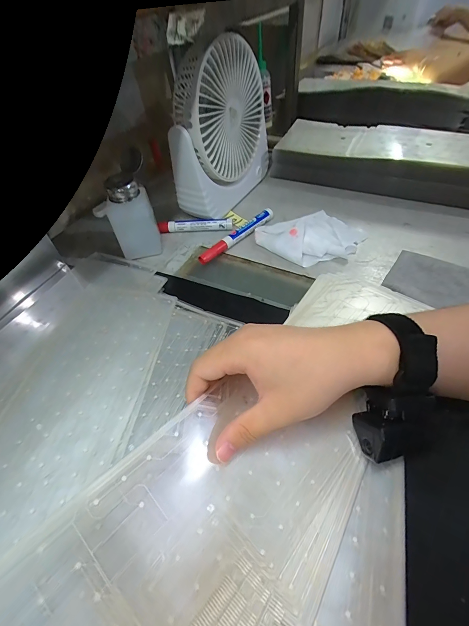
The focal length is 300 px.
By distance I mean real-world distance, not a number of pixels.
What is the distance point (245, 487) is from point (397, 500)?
10.7 centimetres

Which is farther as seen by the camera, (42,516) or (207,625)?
(42,516)

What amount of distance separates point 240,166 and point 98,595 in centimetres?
49.6

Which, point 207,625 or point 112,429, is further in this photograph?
point 112,429

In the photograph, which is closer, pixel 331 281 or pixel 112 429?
pixel 112 429

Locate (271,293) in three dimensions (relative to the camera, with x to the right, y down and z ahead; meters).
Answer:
(0.045, -0.023, 0.356)

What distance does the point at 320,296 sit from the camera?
333 millimetres

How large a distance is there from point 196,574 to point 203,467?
0.058 metres

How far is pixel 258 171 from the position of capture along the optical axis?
52.3 cm

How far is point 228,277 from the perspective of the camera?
0.385 m

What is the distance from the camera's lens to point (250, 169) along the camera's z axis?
49.8cm

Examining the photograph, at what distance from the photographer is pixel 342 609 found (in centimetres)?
17.7

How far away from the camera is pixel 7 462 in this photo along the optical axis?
241 millimetres

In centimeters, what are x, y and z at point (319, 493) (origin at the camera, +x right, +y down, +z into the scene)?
(6.1, 13.0, 21.4)

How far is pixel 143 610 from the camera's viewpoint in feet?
0.535

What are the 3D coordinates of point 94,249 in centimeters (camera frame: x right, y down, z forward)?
(-21.4, -9.7, 45.3)

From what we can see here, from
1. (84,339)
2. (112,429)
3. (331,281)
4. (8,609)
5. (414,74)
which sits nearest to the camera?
(8,609)

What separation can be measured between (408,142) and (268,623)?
0.587 meters

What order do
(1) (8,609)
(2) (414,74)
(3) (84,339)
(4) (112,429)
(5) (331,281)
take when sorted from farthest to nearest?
(2) (414,74)
(5) (331,281)
(3) (84,339)
(4) (112,429)
(1) (8,609)

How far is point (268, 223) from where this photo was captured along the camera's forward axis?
45.5cm

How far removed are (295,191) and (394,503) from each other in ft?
1.518

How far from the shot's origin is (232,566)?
18.5 cm

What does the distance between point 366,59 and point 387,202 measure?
111.7 centimetres
